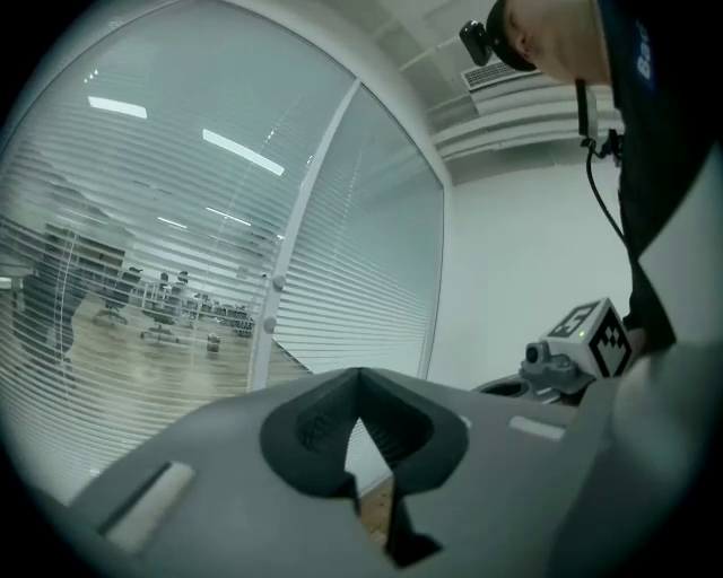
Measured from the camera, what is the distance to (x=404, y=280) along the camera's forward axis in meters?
0.740

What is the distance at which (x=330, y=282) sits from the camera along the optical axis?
49.1 centimetres

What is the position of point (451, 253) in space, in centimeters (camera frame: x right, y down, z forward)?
(61.4, -23.7, 108.0)

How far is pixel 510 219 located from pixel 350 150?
3.571 feet

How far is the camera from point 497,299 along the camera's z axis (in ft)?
2.704

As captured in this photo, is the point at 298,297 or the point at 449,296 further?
the point at 449,296

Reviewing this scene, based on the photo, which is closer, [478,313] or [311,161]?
[311,161]

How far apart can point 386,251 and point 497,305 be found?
0.732m

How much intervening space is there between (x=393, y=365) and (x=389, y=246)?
0.501m

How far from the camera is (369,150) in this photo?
0.597m

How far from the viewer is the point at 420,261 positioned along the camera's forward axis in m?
0.836

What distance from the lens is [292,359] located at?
404mm

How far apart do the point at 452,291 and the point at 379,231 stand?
686mm

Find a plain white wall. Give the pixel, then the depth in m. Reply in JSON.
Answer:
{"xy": [508, 261], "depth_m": 0.834}

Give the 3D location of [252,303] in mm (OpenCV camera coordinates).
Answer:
(-246, 35, 345)

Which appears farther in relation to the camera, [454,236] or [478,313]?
[454,236]

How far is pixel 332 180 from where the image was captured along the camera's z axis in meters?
0.486

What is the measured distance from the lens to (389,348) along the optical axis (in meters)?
0.669
